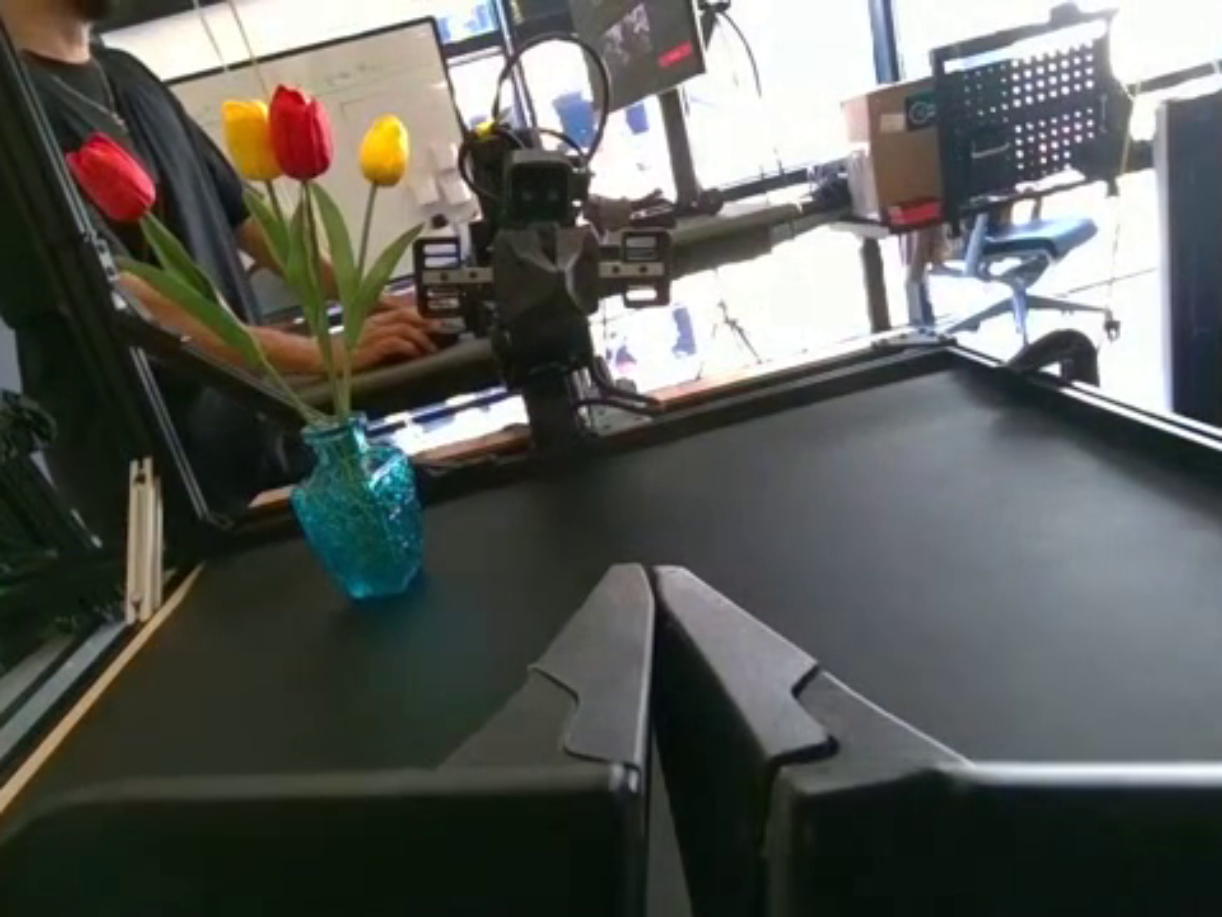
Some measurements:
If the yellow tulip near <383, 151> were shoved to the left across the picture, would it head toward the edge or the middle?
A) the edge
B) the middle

A

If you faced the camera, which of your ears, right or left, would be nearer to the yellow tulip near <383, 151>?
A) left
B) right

B

